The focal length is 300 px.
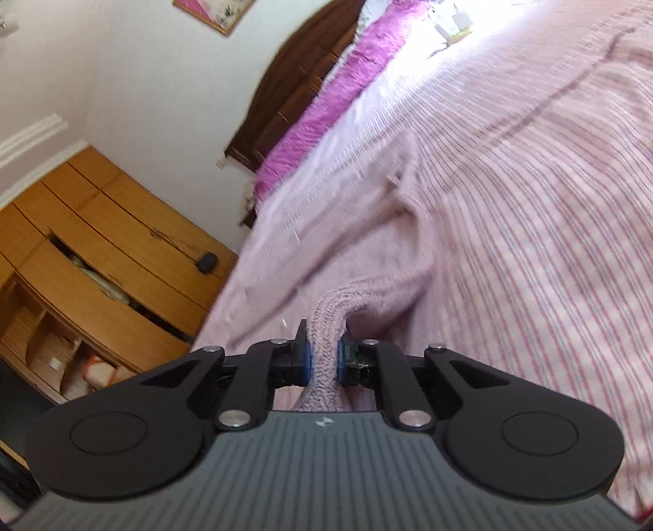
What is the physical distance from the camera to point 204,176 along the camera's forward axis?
104.10 inches

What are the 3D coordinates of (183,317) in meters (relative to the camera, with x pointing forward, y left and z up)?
(2.299, 1.200, -0.533)

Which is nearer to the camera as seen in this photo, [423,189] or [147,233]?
[423,189]

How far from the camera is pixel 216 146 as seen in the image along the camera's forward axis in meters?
2.46

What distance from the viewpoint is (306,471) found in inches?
1.72

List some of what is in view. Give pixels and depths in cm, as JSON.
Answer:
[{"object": "pink striped cover", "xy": [530, 244], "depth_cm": 15.3}, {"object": "magenta blanket", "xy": [326, 106], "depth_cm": 160.4}]

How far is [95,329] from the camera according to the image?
5.649 ft

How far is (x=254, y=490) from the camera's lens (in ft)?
0.13

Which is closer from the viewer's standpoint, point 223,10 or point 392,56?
point 392,56

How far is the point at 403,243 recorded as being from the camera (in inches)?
11.06

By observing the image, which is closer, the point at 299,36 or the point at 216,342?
the point at 216,342

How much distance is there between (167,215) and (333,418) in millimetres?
3159

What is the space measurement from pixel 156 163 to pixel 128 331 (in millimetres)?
1625

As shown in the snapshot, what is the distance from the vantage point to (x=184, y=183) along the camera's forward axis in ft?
8.83

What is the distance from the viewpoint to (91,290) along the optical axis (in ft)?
6.04

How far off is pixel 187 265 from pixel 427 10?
276.6 centimetres

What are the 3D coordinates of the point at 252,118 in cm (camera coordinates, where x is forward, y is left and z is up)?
(225.5, 60.3, 109.8)

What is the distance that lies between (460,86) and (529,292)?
0.38 meters
